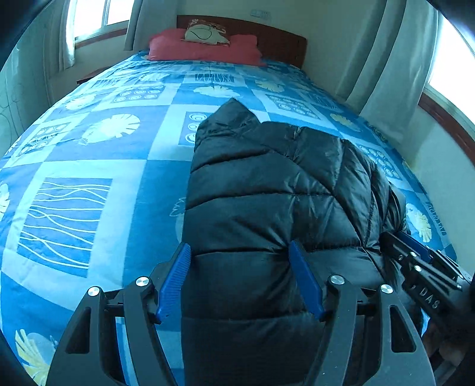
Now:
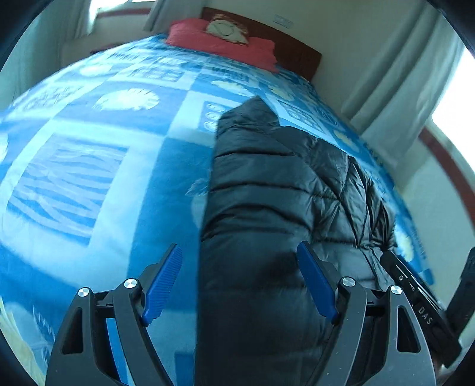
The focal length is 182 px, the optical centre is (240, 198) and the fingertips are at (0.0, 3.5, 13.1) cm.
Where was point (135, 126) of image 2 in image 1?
[119, 154]
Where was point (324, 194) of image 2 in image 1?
[313, 190]
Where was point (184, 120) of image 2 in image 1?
[165, 137]
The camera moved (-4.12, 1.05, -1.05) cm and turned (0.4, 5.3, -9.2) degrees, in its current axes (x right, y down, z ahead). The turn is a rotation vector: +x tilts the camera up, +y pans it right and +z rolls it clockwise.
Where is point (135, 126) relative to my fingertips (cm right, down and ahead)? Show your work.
In image 1: (119, 154)
Lens distortion: too large to triangulate
Depth ≈ 23.6 cm
Right of the camera ≈ -16.6 cm
Down from the camera ≈ -11.4 cm
From the fingertips = (right, down, depth) − fingertips = (-16.6, -11.4, 23.6) − (0.0, 3.5, 13.1) = (-16.6, -14.9, 10.5) cm
Between the fingers? no
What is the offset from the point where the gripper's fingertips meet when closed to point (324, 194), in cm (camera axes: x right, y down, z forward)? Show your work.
In image 1: (313, 190)
Lens distortion: too large to triangulate
Depth ≈ 15.8 cm
Right of the camera ≈ 8.0 cm
Down from the camera ≈ -0.4 cm
From the fingertips = (right, down, depth) − fingertips = (8.0, -0.4, 15.8) − (0.0, 3.5, 13.1) = (8.0, -3.9, 2.7) cm
Between the fingers? no
